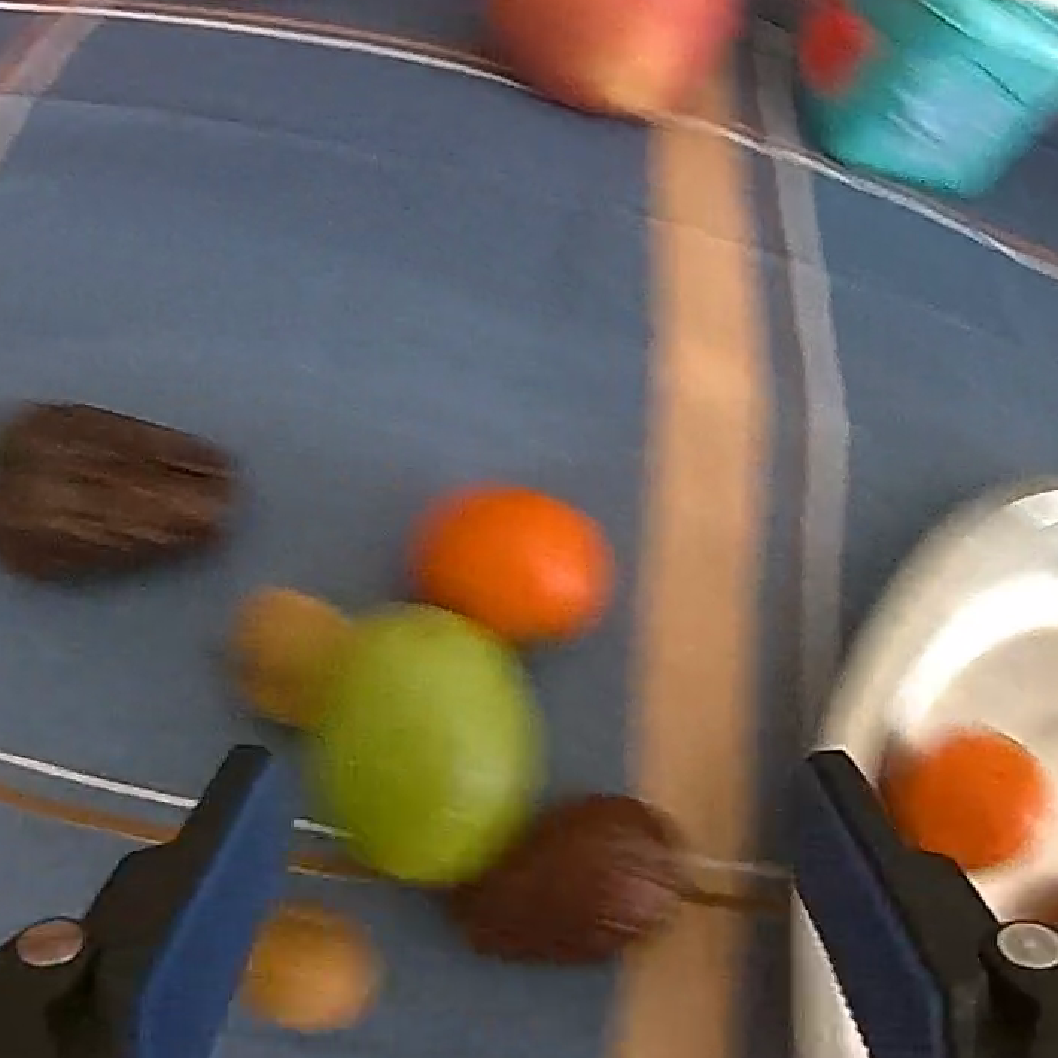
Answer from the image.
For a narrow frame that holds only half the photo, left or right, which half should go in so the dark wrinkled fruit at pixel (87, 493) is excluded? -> right
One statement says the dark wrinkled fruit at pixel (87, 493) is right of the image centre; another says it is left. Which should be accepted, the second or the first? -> the second
